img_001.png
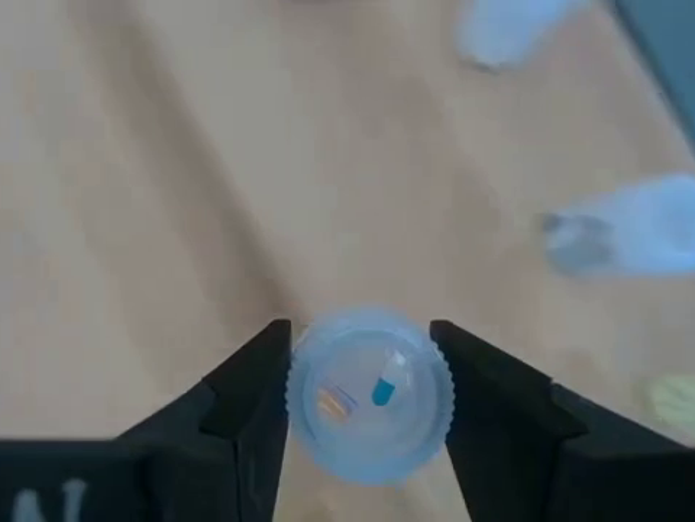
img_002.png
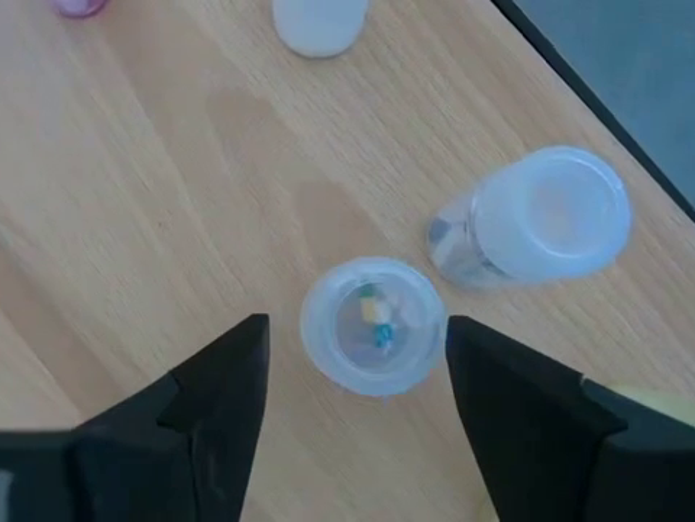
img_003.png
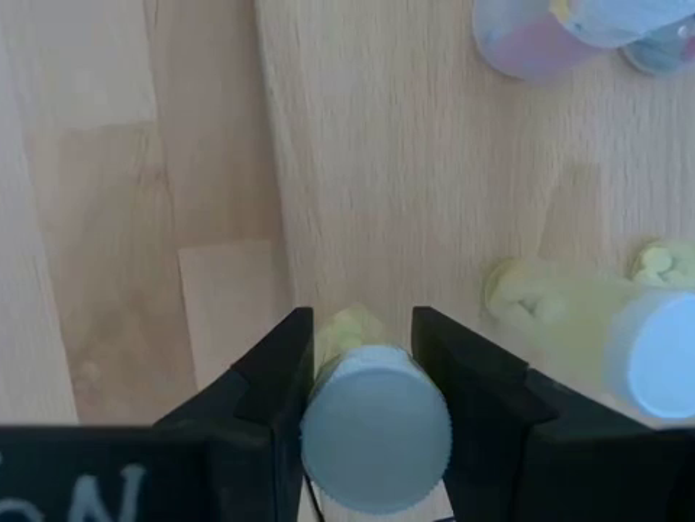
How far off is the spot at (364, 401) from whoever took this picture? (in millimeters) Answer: 76
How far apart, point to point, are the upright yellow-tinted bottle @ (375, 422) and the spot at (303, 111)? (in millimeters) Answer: 92
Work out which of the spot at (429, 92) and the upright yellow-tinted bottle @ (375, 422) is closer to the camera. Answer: upright yellow-tinted bottle @ (375, 422)
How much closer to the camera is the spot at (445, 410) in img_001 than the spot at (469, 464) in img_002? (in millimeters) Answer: 71
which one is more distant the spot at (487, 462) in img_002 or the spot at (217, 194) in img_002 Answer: spot at (217, 194) in img_002
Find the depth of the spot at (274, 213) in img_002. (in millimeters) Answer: 163
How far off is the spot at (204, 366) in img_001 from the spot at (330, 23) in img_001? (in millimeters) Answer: 179
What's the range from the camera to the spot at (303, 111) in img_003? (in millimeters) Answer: 134
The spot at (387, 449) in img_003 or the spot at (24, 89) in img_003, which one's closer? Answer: spot at (387, 449) in img_003
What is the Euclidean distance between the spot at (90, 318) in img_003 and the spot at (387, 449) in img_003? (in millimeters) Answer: 141
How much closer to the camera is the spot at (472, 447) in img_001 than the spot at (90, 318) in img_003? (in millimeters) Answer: 88
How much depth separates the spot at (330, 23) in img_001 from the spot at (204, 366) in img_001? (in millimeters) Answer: 32
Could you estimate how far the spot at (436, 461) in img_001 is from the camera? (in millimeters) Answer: 204
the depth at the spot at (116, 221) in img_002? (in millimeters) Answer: 157
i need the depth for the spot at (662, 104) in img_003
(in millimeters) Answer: 158
